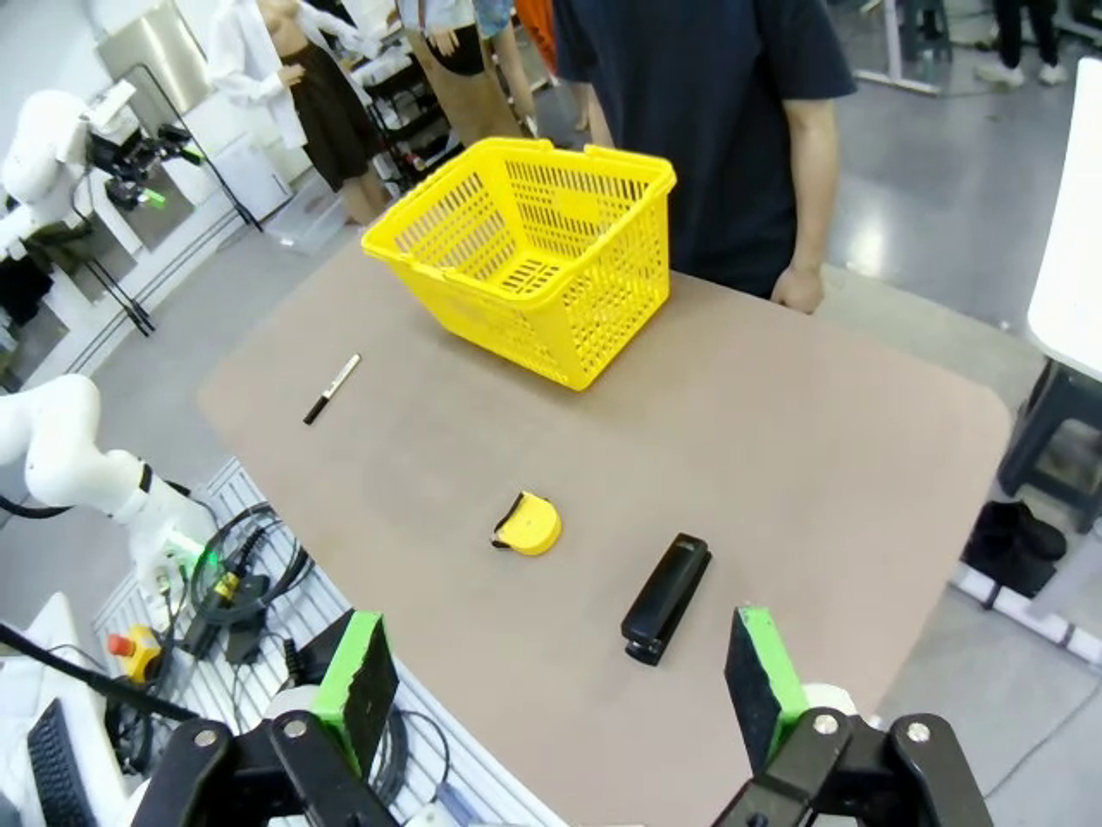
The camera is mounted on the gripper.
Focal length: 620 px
After rotating the photo 90 degrees clockwise, is the pen at pixel [346, 371] lower or higher than the black stapler at pixel [648, 628]?
(A) higher
(B) lower
(A) higher
To start with the rightmost of the two items in the image, which should the arm pick up, the black stapler at pixel [648, 628] or the pen at pixel [346, 371]?
(A) the pen
(B) the black stapler
(B) the black stapler
If something moved straight from the lens to each object at the same pace, which trip, to the black stapler at pixel [648, 628] or the pen at pixel [346, 371], would be slower?
(A) the black stapler
(B) the pen
(B) the pen
If rows were numbered upward starting from the bottom edge, which of the pen at pixel [346, 371] or the black stapler at pixel [648, 628] would be in a lower-numbered row?
(A) the pen
(B) the black stapler
(B) the black stapler
